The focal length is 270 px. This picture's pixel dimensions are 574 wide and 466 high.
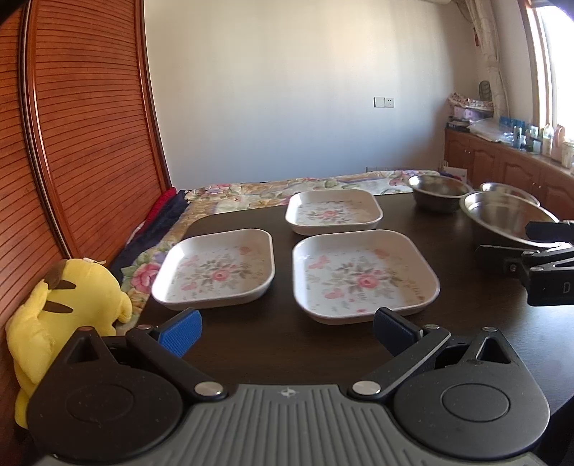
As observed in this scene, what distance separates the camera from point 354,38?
1.576m

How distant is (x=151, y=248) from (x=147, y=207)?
1.174 feet

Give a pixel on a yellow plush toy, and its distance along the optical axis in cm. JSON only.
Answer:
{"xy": [68, 298], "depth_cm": 44.8}

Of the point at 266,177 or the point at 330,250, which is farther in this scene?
the point at 266,177

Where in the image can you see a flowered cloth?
(287,188)

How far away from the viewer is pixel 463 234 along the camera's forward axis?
34.9cm

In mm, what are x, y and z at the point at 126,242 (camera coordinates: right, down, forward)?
(-634, -27, 907)

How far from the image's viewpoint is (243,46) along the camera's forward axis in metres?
1.628

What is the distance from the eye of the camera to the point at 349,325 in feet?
0.783

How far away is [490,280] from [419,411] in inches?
11.86

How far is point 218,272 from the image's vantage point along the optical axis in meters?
0.334

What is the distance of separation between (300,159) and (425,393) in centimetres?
219.6

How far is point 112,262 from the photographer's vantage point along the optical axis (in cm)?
79.9

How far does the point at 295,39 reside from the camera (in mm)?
1600

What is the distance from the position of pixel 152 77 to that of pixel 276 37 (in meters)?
1.089

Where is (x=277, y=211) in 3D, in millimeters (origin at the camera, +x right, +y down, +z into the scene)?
(-21, -69, 488)

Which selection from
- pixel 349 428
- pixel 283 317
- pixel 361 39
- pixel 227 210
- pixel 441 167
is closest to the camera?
pixel 349 428

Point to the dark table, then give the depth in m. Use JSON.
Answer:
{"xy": [287, 358], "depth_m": 0.216}

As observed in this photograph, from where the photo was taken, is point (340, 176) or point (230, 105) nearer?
point (340, 176)

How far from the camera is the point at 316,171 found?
85.05 inches

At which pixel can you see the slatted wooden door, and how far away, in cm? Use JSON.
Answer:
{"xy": [78, 143], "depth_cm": 60.9}
